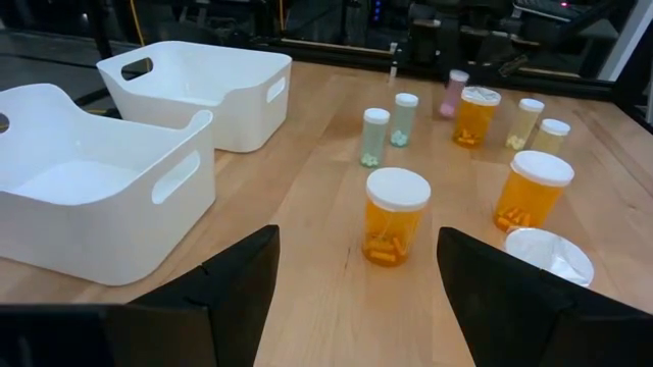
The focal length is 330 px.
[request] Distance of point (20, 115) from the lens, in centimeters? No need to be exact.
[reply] Around 29 cm.
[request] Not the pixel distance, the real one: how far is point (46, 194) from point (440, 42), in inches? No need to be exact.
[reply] Looks like 20 in.
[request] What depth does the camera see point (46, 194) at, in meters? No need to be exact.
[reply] Looks like 0.30 m.
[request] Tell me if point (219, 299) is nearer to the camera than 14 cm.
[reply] yes
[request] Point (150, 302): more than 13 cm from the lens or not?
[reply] no
